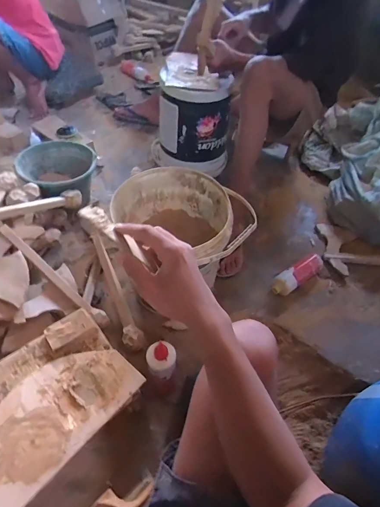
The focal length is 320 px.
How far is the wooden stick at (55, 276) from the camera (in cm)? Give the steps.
Edge pixels: (0, 227), (107, 324)
Actual size: about 40.4 cm
Apparent size = sqrt((107 - 0)^2 + (324 - 227)^2) = 144 px
Depth = focal length * actual size / apparent size = 320 * 40.4 / 144 = 89.8 cm
